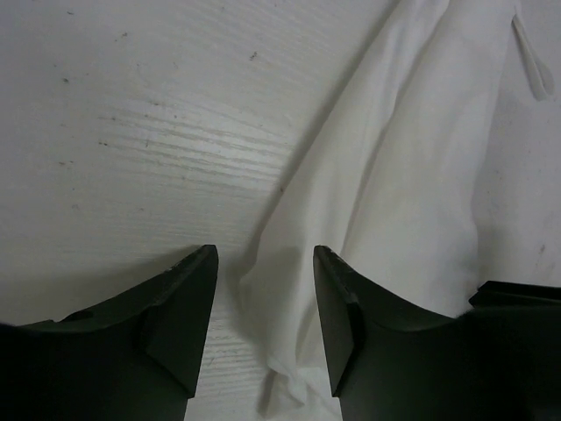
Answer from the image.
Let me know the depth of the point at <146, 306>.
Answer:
0.08 metres.
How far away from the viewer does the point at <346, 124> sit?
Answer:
0.19 metres.
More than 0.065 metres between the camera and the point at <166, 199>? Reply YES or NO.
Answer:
YES.
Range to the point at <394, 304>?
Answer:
0.08 metres.
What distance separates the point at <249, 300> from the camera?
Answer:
0.16 metres.
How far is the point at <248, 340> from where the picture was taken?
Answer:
0.17 metres.
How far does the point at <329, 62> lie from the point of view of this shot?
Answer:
0.18 metres.
